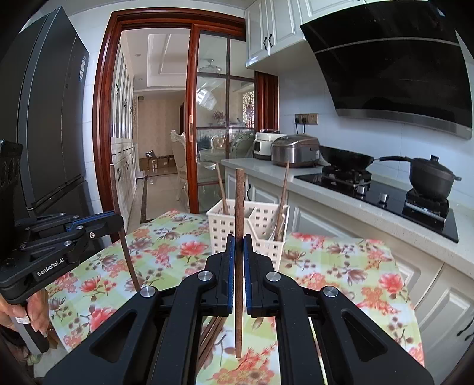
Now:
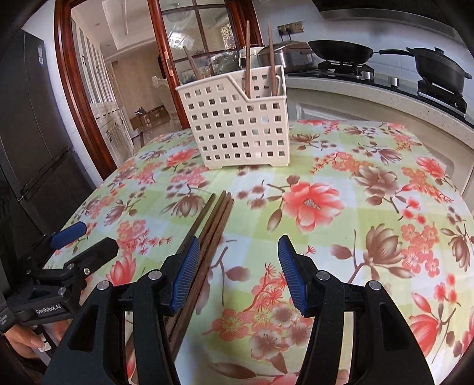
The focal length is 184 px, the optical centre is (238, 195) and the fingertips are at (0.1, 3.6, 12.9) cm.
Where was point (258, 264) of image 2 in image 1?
[244, 347]
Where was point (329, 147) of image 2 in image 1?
[309, 267]
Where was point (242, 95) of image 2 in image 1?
[254, 235]
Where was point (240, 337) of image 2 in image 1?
[228, 383]
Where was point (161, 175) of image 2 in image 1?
[176, 262]
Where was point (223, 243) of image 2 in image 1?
[223, 331]
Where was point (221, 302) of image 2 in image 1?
[219, 364]
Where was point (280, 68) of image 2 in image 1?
[286, 210]
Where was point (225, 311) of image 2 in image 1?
[221, 369]
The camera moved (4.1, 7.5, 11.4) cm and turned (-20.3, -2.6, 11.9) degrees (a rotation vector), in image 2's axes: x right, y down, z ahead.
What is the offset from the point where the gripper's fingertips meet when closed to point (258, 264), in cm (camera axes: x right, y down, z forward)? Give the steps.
In image 1: (244, 347)
Lens distortion: too large to triangulate
Depth by eye: about 15.8 cm
Right of the camera: about 1.9 cm
Down from the camera: about 6.3 cm
From the fingertips = (right, down, depth) - fingertips = (1.9, 6.3, 15.8) - (0.1, 3.6, 12.9) = (1.8, 2.7, 2.9) cm
Would closing now pinch that exact spot? no
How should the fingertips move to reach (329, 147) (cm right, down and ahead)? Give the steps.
In image 1: (309, 267)
Lens distortion: too large to triangulate
Depth by eye: about 29.2 cm
Right of the camera: about 16.3 cm
Down from the camera: about -8.8 cm
From the fingertips = (right, down, depth) - fingertips = (16.3, -8.8, 29.2) - (0.1, 3.6, 12.9) = (16.2, -12.4, 16.3) cm
Would closing now pinch that exact spot? no
